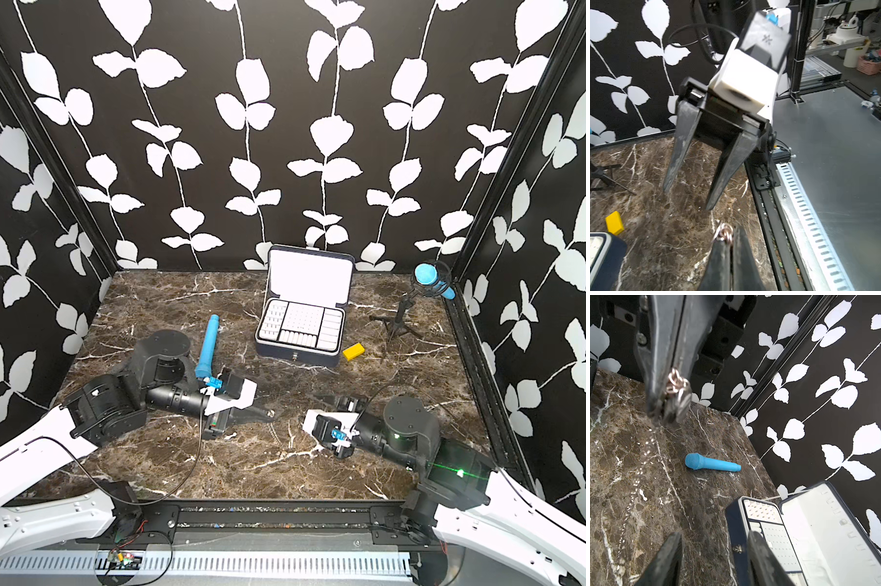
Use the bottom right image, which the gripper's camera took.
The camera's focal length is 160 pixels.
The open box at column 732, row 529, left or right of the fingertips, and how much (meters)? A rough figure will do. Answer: Probably 0.05 meters to the right.
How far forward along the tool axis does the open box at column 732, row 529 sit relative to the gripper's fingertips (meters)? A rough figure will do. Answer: 0.23 meters in the pointing direction.
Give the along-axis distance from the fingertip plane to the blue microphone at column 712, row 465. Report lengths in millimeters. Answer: Approximately 383 millimeters.
